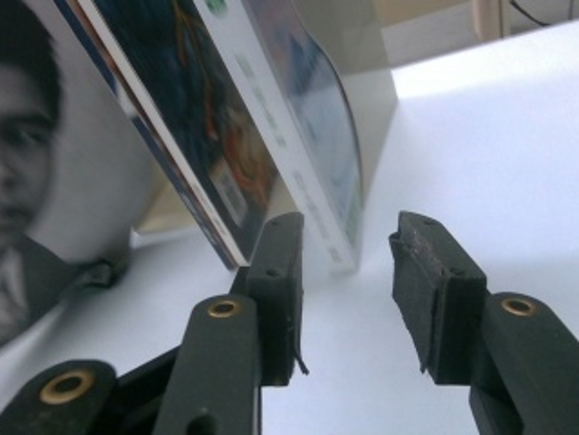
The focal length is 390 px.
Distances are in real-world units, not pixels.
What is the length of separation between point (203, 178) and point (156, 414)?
0.164m

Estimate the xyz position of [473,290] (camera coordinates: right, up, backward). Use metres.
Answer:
(0.034, -0.013, -0.070)

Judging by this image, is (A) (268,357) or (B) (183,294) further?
(B) (183,294)

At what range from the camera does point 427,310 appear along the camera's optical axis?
0.253 ft

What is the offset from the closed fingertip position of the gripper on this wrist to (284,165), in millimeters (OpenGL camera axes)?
(-18, 30, -64)

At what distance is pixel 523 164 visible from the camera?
225 mm

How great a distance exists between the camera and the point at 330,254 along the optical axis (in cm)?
21.1

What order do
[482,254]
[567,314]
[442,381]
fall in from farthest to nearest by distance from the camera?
[482,254]
[567,314]
[442,381]

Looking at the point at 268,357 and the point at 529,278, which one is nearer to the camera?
the point at 268,357

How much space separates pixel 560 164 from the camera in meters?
0.214

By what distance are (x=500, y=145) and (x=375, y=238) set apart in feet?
0.340

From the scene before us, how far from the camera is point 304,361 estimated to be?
0.611 ft

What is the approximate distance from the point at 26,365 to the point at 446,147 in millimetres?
317

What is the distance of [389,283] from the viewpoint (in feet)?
0.664

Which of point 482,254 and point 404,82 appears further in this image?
point 404,82

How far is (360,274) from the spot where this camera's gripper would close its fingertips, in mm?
108

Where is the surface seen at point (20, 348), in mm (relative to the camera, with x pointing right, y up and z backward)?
(-187, -92, -285)

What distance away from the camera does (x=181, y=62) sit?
0.203 m

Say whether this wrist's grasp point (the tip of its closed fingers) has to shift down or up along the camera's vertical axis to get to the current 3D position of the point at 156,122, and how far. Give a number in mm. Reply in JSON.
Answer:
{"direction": "up", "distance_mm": 51}

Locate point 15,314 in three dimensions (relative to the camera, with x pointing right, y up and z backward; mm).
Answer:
(-164, -58, -245)

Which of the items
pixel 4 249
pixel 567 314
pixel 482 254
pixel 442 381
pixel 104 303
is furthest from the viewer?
pixel 104 303

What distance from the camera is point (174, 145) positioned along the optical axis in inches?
7.77

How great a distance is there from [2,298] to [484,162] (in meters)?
0.297

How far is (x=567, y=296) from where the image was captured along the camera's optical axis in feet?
0.530

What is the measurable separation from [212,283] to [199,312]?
0.631 ft

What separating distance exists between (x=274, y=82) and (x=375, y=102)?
0.156 meters

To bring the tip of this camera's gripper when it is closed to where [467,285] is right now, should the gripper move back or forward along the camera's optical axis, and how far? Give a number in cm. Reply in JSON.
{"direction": "back", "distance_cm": 4.2}
